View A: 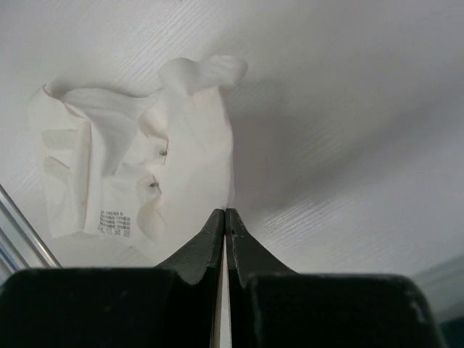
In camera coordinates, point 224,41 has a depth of twenty-three centimetres.
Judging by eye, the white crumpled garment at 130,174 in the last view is twenty-two centimetres from the camera.
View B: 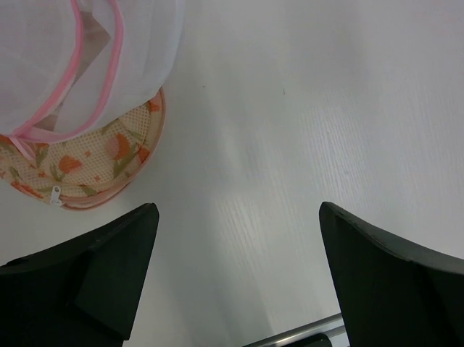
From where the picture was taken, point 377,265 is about nine centimetres away.
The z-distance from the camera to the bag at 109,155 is twenty-eight centimetres.
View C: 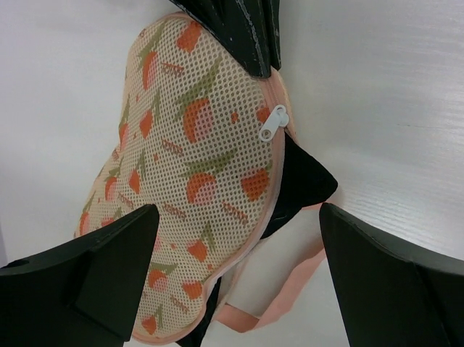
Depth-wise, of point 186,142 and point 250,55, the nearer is point 250,55.
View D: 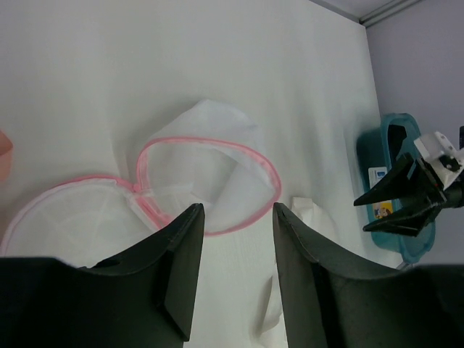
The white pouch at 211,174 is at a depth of forty-two centimetres.
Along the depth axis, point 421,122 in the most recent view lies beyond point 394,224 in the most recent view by thirty-four centimetres.
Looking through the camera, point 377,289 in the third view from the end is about nine centimetres away.
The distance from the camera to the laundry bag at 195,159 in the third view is twenty centimetres.
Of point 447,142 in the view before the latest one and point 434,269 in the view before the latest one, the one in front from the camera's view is point 434,269 in the view before the latest one.
